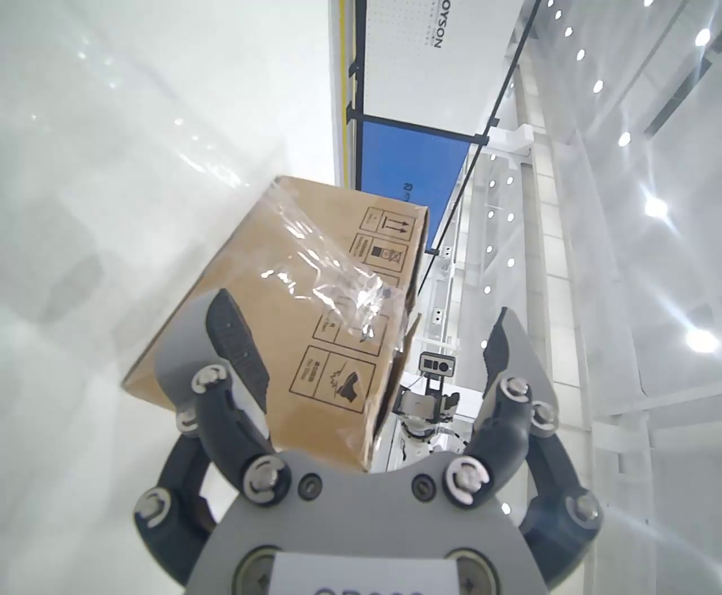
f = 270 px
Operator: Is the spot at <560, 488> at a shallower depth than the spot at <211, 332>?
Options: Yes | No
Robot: Yes
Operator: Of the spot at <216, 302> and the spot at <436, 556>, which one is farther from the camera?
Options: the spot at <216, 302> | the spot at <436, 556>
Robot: the spot at <216, 302>
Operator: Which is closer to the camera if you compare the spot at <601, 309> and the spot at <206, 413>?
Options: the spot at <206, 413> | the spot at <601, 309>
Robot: the spot at <206, 413>
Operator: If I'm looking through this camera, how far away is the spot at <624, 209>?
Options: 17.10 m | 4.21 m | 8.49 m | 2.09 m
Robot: 4.21 m
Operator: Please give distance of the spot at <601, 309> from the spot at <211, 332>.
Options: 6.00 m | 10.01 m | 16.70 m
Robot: 6.00 m
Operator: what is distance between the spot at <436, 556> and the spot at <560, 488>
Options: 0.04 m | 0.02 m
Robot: 0.04 m
